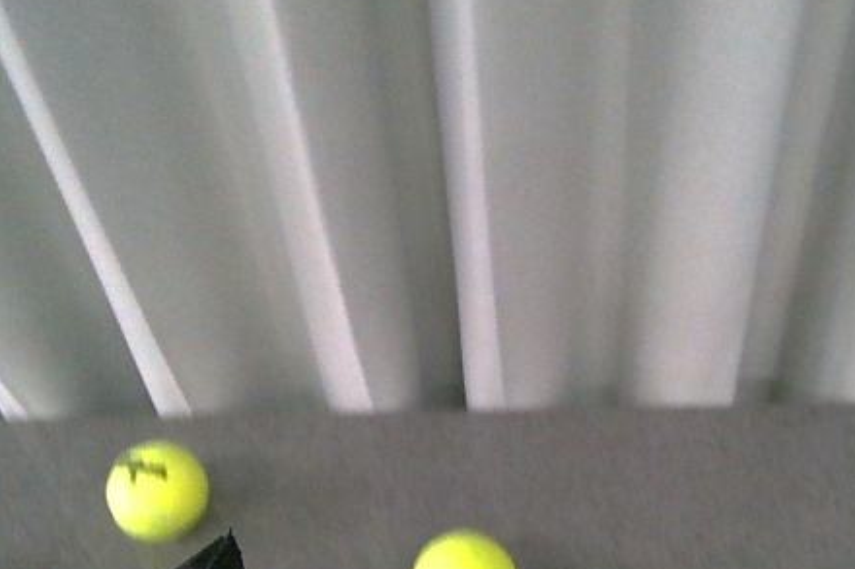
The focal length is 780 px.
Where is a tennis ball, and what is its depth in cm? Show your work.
Pixel: (158, 482)
Endpoints: (135, 446), (179, 535)
Span in pixels = √((179 - 135)² + (535 - 446)²) = 99 px
Physical span ≈ 7.1 cm
Depth = focal length · physical span / span in pixels = 780 · 7.1 / 99 = 55.9 cm
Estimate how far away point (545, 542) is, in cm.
55.2
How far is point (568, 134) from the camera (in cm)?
52.1
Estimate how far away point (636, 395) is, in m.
0.688
